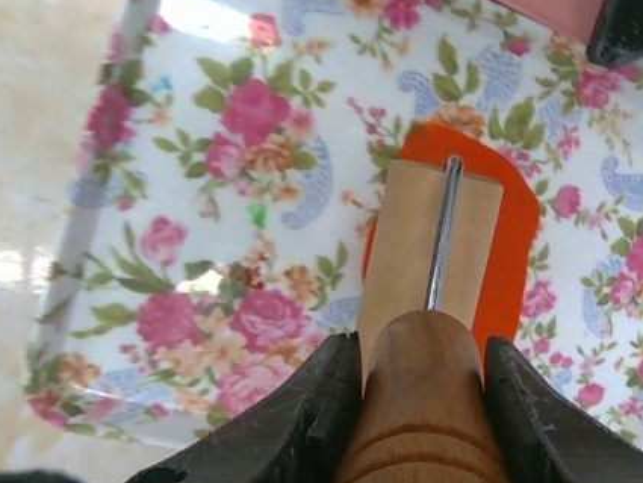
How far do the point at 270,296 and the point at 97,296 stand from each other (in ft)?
0.218

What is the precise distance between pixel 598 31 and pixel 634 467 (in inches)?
9.08

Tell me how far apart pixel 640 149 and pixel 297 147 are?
0.542ft

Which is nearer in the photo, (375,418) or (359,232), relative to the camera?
(375,418)

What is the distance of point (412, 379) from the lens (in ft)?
0.364

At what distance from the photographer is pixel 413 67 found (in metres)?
0.273

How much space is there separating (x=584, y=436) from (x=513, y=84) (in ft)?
0.749

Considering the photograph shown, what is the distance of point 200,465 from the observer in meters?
0.073

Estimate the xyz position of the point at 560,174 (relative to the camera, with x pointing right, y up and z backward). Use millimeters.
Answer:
(112, 31, -293)

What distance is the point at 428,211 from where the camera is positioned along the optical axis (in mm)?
208

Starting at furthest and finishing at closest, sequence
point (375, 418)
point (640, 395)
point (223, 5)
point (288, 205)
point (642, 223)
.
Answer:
point (640, 395)
point (642, 223)
point (288, 205)
point (223, 5)
point (375, 418)

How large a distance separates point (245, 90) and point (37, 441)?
16.7cm

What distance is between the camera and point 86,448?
29.2 centimetres

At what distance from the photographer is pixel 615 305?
0.314 m

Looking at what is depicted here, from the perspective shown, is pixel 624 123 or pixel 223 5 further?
pixel 624 123

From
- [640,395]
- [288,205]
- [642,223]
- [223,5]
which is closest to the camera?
[223,5]

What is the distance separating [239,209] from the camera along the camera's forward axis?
0.905 ft

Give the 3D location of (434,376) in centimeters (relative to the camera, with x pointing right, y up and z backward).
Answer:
(2.0, -2.3, -11.2)

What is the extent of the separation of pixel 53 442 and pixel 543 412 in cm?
25.2

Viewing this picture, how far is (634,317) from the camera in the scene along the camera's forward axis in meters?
0.319

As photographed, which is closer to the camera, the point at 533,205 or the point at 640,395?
the point at 533,205

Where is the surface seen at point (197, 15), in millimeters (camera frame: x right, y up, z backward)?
(-45, 84, -257)

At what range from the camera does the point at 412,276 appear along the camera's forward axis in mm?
211
